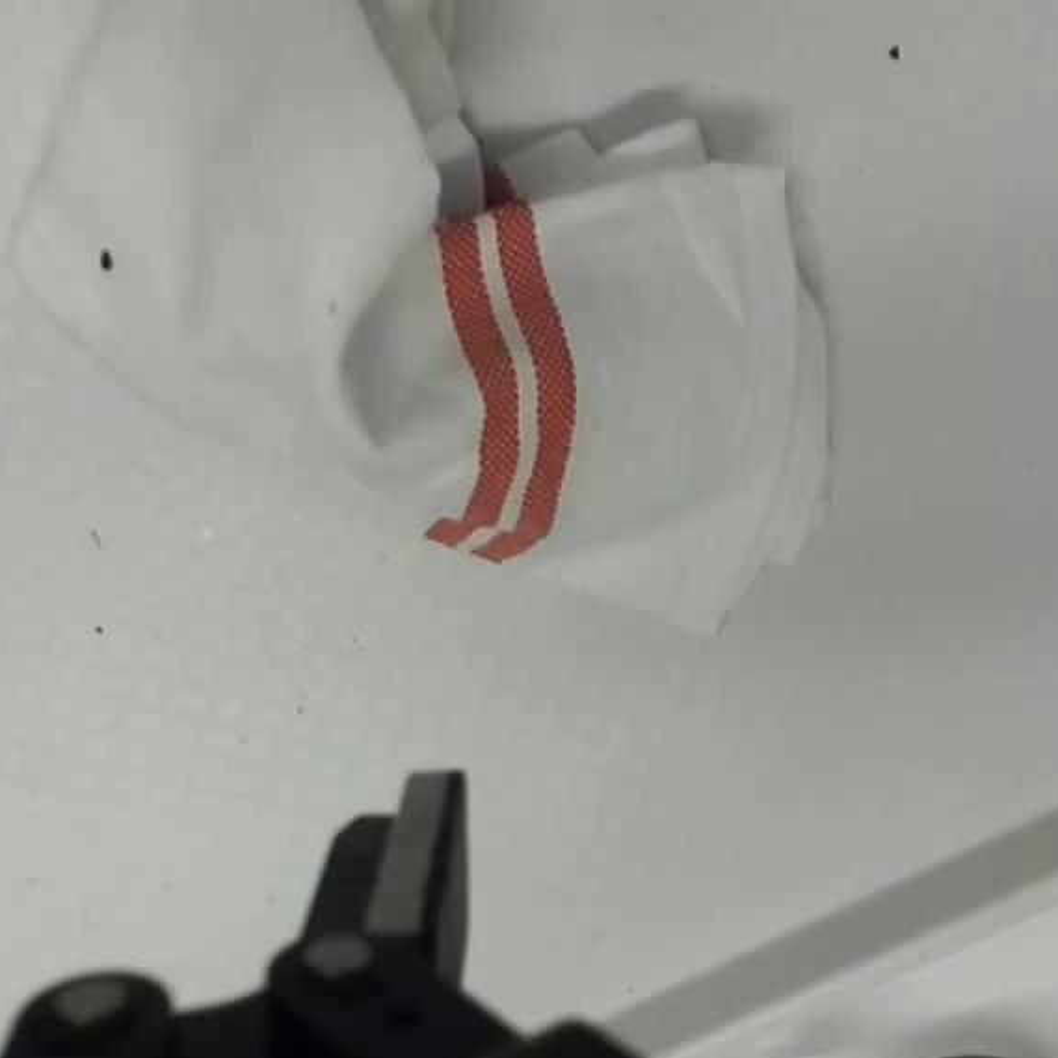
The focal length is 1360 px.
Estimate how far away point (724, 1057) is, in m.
0.485
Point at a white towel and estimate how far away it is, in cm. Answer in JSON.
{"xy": [257, 198], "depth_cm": 35.3}
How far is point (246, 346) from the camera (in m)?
0.369
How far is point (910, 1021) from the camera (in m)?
0.500
